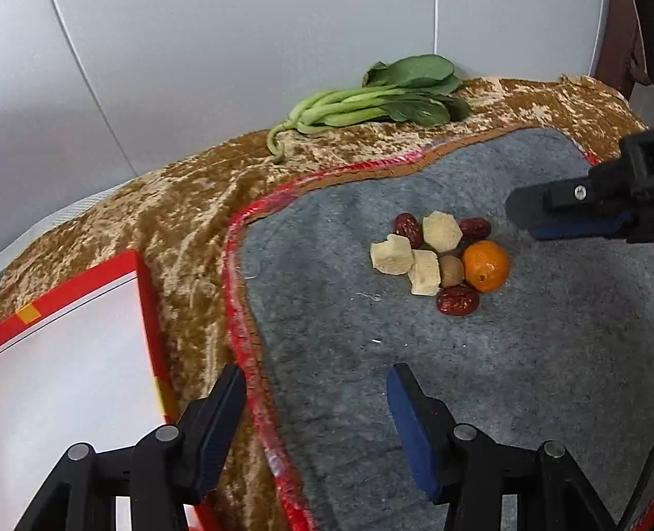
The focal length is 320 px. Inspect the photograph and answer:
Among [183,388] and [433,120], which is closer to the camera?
[183,388]

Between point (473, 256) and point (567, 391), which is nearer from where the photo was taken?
point (567, 391)

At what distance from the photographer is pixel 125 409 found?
0.168 meters

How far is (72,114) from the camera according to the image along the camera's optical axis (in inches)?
9.24

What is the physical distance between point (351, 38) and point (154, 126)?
0.236m

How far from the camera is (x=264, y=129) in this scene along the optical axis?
341 millimetres

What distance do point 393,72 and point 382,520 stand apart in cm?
40.5

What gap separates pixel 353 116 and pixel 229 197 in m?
0.163

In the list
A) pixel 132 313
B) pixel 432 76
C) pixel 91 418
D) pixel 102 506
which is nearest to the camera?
pixel 102 506

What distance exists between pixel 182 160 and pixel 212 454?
0.341 meters

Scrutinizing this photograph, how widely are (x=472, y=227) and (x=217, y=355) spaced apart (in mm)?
197

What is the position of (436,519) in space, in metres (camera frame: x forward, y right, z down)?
(0.119, 0.058, 0.128)

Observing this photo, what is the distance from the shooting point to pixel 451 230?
218 millimetres

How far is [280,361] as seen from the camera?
0.607ft

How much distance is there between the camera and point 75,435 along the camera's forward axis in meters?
0.152

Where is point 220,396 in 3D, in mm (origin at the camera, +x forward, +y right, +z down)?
(88, -32, 39)

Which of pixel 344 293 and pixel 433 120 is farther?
pixel 433 120

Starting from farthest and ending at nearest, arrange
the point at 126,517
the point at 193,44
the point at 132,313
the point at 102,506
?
the point at 193,44, the point at 132,313, the point at 126,517, the point at 102,506

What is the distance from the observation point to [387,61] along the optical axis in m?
0.322

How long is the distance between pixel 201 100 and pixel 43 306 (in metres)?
0.259

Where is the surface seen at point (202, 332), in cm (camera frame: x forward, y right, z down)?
(20.1, -8.4, 4.4)

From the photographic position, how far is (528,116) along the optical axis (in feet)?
1.070

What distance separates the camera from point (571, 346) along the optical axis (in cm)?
15.9
